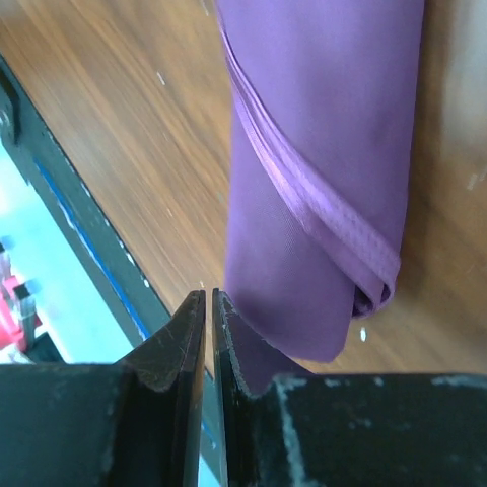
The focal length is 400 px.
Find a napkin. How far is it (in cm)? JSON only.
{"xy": [325, 151], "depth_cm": 10.6}
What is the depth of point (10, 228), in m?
0.654
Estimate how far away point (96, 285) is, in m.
0.412
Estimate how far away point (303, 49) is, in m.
0.100
